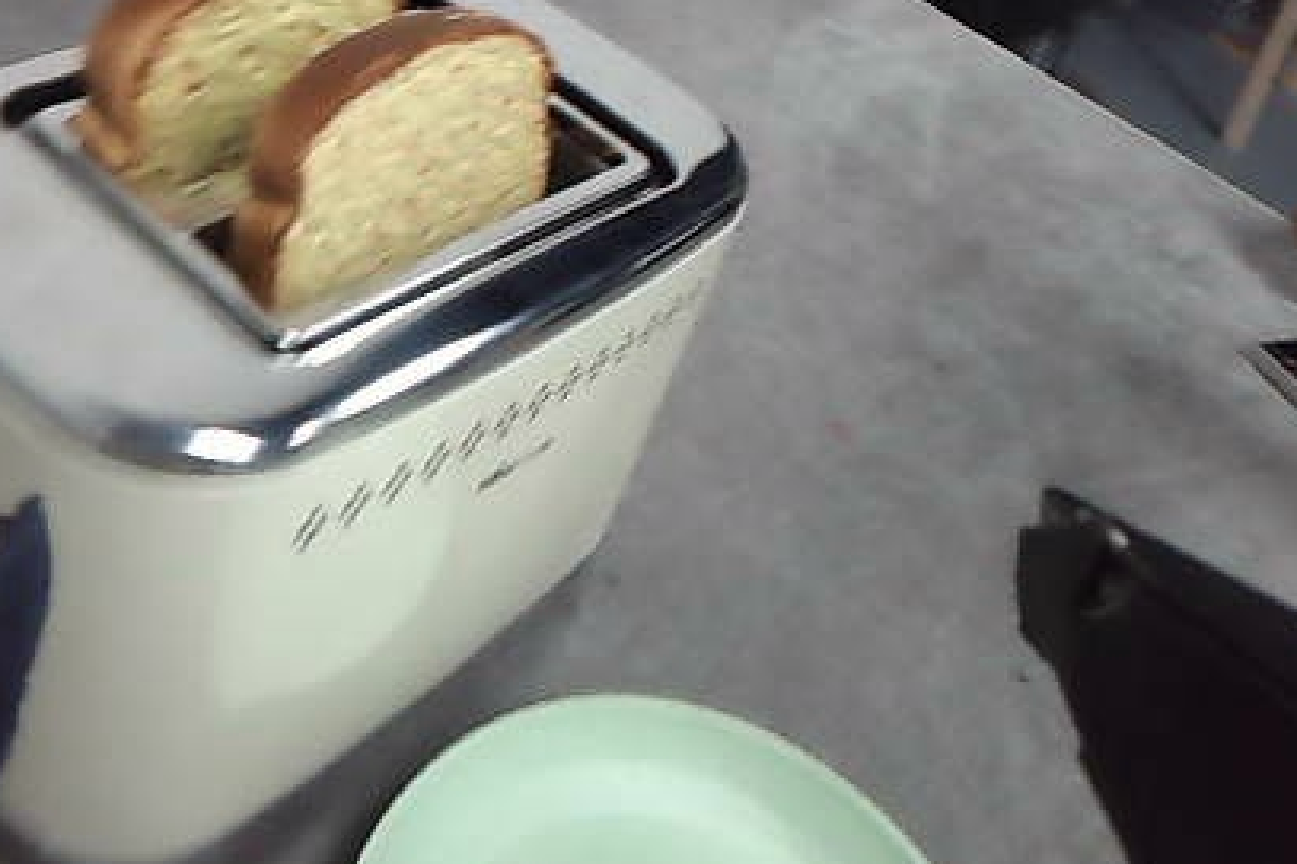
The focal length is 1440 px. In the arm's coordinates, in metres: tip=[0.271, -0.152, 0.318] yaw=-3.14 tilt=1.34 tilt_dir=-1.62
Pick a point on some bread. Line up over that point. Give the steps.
Bread: pixel (406, 157)
Where the gripper would land: below the picture
Gap right in the picture ≈ -0.014 m
Gap up in the picture ≈ 0.235 m
Picture right, in the arm's axes = (cos(yaw), sin(yaw)) = (cos(-3.14), sin(-3.14)) = (-1.000, -0.002)
Picture up, in the arm's axes = (-sin(yaw), cos(yaw)) = (0.002, -1.000)
Move = gap right × picture right + gap up × picture up = -0.014 × (-1.000, -0.002) + 0.235 × (0.002, -1.000) = (0.014, -0.235) m
New position = tip + move = (0.271, -0.152) + (0.014, -0.235) = (0.285, -0.387) m
Distance to move = √(0.014² + (-0.235)²) = 0.235 m
Lined up before the move (within 0.02 m)? 0.235 ≥ 0.02, so no
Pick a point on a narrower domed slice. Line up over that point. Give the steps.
Narrower domed slice: pixel (231, 43)
Where the gripper would land: below the picture
Gap right in the picture ≈ -0.066 m
Gap up in the picture ≈ 0.262 m
Picture right, in the arm's axes = (cos(yaw), sin(yaw)) = (cos(-3.14), sin(-3.14)) = (-1.000, -0.002)
Picture up, in the arm's axes = (-sin(yaw), cos(yaw)) = (0.002, -1.000)
Move = gap right × picture right + gap up × picture up = -0.066 × (-1.000, -0.002) + 0.262 × (0.002, -1.000) = (0.067, -0.262) m
New position = tip + move = (0.271, -0.152) + (0.067, -0.262) = (0.338, -0.414) m
Distance to move = √(0.067² + (-0.262)²) = 0.270 m
Lined up before the move (within 0.02 m)? 0.270 ≥ 0.02, so no
